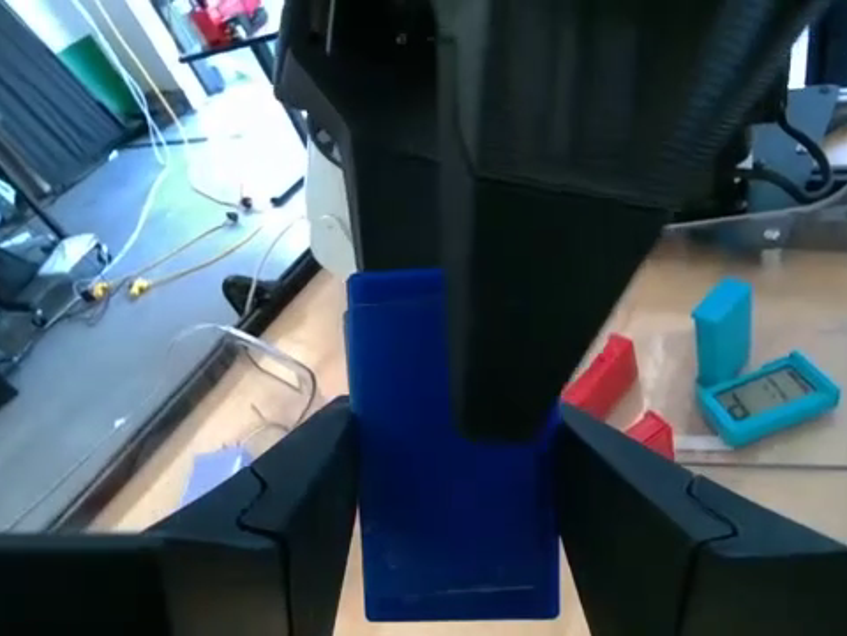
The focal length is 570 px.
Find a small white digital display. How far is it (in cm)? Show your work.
Location: (773, 389)
Edge pixels: (726, 407), (804, 378)
Size in the image = sqrt((804 - 726)**2 + (407 - 378)**2) = 83 px
True size ~ 4.4 cm
Distance from the camera = focal length * true size / size in the image = 570 * 4.4 / 83 = 30.2 cm
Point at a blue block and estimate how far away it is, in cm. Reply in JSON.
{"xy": [722, 311], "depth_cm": 30.1}
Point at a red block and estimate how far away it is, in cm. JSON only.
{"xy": [597, 389], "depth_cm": 34.4}
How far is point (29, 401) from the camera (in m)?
2.47
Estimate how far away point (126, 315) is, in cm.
269.6
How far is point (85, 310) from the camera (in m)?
2.92
